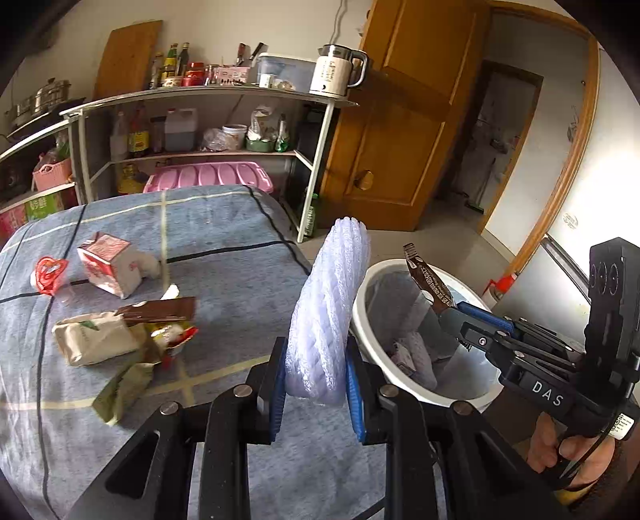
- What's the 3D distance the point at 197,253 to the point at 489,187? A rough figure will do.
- It's about 400 cm.
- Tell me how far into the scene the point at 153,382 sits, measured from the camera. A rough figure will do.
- About 16 cm.
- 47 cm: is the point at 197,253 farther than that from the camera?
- no
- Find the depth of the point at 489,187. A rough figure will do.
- That's 285 cm.
